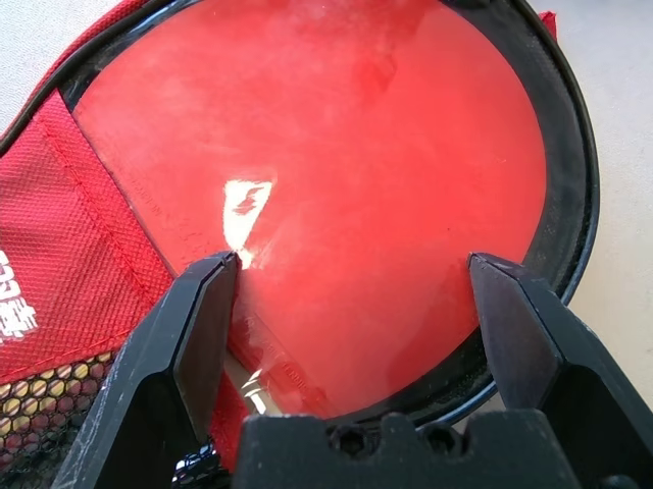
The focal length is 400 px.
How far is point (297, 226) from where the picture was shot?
0.120 metres

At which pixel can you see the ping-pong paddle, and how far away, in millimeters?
(337, 194), 124 millimeters

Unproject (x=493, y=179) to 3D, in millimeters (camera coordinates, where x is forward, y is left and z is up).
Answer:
(129, -56, 21)

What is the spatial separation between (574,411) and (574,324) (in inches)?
0.64

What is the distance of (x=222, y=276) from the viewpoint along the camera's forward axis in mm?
103

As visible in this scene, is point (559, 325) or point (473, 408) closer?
point (559, 325)

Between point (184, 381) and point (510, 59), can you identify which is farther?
point (510, 59)

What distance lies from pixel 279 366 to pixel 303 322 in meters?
0.013

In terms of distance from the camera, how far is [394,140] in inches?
5.12

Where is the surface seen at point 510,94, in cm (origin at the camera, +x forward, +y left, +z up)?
(13.7, -6.6, 5.2)

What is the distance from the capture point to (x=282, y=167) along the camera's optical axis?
0.125 m

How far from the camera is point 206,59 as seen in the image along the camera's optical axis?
0.436 ft

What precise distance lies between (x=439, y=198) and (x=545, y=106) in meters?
0.054

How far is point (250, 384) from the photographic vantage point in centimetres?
10.8

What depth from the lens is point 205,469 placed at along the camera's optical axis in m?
0.099

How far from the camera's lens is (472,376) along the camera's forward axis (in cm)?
11.2

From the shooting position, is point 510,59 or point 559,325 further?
point 510,59
